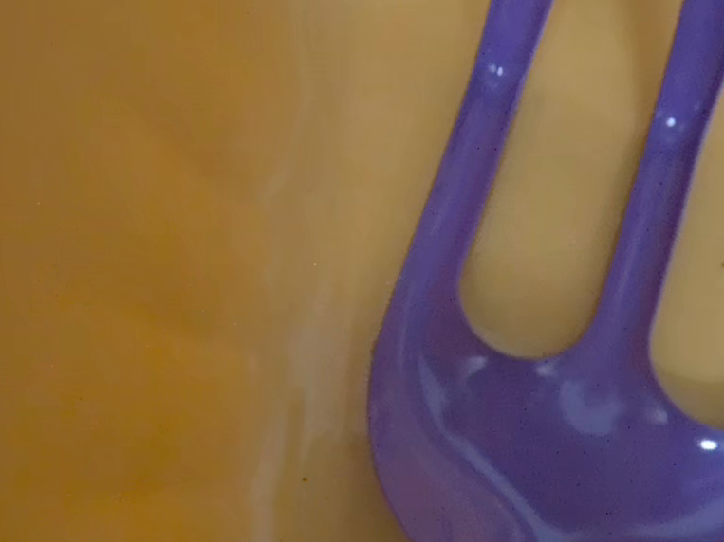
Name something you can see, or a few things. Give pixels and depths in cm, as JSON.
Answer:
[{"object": "hand rake", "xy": [590, 478], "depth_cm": 8.9}]

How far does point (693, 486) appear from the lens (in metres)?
0.086

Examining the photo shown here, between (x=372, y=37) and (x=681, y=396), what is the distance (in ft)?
0.248

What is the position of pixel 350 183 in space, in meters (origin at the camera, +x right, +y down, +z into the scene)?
(-0.001, -0.013, 0.111)

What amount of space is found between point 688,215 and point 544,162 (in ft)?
0.082

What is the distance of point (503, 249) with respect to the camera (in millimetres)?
105

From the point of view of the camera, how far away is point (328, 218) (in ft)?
0.363

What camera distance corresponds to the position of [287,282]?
0.108m

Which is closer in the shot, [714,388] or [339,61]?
[714,388]

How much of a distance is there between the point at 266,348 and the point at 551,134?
57 millimetres

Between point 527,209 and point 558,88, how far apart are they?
20mm

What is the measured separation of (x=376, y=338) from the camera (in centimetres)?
10.4

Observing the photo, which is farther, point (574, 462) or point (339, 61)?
point (339, 61)

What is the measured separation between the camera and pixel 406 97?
4.45 inches

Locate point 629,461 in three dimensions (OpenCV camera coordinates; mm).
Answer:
(40, 27, 89)

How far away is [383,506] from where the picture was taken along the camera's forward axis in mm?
97

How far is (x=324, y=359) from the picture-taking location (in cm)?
10.6
